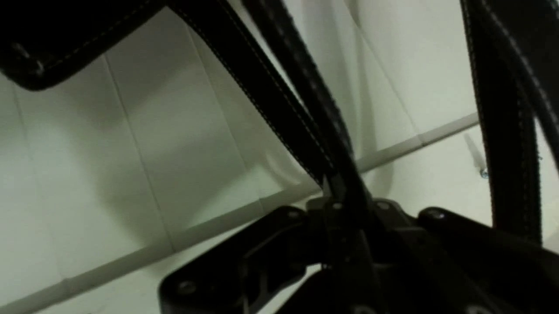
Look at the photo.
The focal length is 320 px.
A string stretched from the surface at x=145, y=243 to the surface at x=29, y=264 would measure 91 millimeters.
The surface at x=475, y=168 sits 303 millimeters from the camera.
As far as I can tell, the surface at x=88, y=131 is 289 millimeters from the camera.
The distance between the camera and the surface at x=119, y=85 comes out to 301 millimeters.
